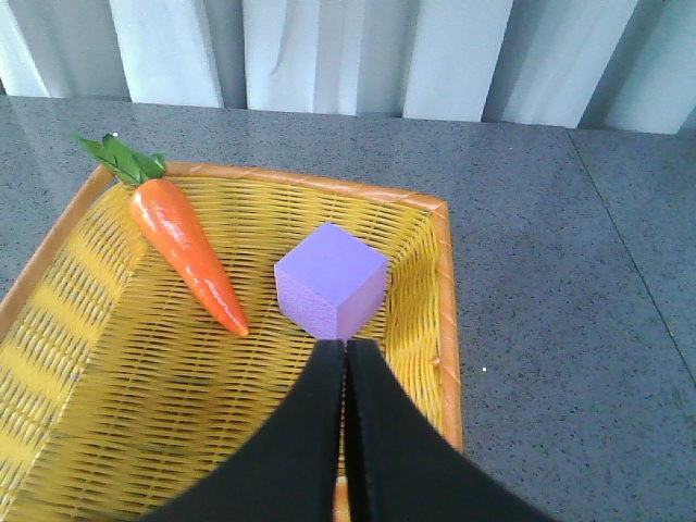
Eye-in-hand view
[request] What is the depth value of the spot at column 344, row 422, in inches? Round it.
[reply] Around 4 inches
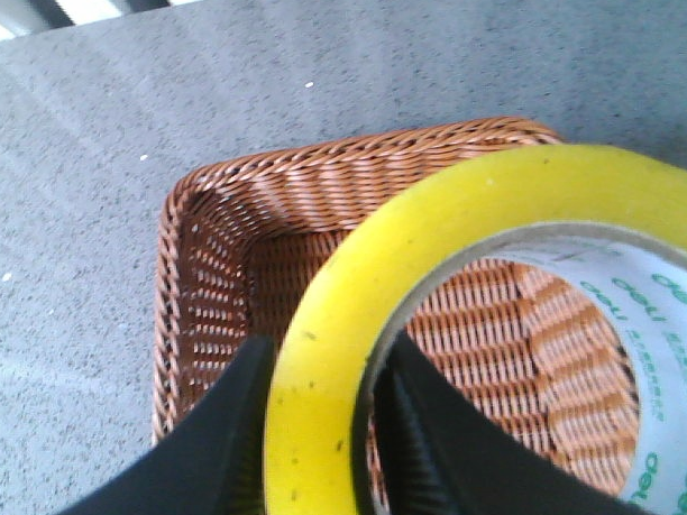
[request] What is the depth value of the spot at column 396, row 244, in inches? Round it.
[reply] Around 4 inches
